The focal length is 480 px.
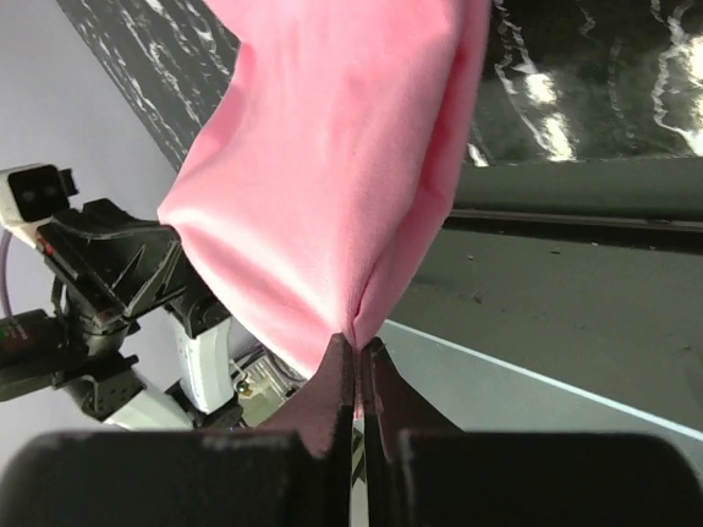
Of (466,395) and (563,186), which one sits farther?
(466,395)

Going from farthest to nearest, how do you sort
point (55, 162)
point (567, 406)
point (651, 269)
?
1. point (55, 162)
2. point (567, 406)
3. point (651, 269)

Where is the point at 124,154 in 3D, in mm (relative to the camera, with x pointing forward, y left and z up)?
(767, 358, 171)

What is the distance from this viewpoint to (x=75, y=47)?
709mm

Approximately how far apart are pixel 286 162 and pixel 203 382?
47.4 cm

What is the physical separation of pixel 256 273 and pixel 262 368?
689mm

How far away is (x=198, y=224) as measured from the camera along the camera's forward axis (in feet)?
0.896

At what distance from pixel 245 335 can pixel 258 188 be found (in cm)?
68.7

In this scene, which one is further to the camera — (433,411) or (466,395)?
(466,395)

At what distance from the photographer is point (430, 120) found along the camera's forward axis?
16.4 cm

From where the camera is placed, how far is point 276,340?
193 millimetres

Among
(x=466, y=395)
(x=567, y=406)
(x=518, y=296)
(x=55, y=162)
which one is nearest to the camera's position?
(x=518, y=296)

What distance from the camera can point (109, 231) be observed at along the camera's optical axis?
36.7 centimetres

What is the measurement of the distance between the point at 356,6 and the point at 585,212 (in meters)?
0.141

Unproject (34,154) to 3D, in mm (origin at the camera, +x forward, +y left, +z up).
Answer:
(707, 459, 158)

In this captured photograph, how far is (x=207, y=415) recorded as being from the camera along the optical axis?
0.684 m

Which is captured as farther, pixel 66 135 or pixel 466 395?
pixel 66 135

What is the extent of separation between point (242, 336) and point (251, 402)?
0.124 metres

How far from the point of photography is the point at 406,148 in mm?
162

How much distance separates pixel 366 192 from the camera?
6.37 inches

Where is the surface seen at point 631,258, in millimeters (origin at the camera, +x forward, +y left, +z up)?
(216, -129, 2)

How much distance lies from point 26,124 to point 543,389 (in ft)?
2.486

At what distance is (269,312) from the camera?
0.669ft
